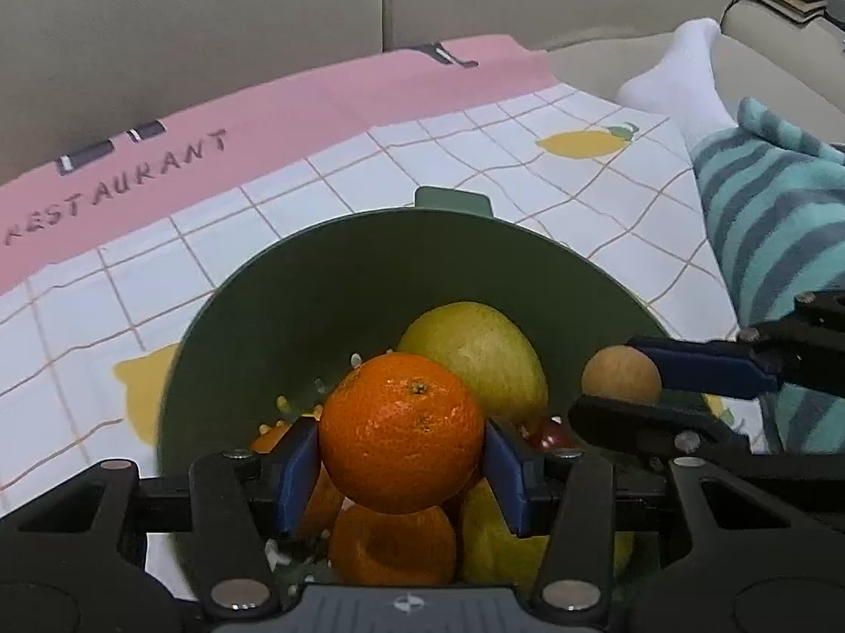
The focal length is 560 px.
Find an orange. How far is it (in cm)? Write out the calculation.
Location: (402, 427)
Endpoints: (331, 393), (468, 477)
Apparent span = sqrt((468 - 331)**2 + (477 - 393)**2) = 161 px
Actual span ~ 4.0 cm
Depth = focal length * actual span / apparent span = 560 * 4.0 / 161 = 13.9 cm
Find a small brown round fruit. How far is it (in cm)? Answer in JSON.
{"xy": [621, 373], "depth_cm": 16.6}
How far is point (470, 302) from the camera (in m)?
0.23
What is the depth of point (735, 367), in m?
0.15
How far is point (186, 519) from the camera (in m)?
0.09
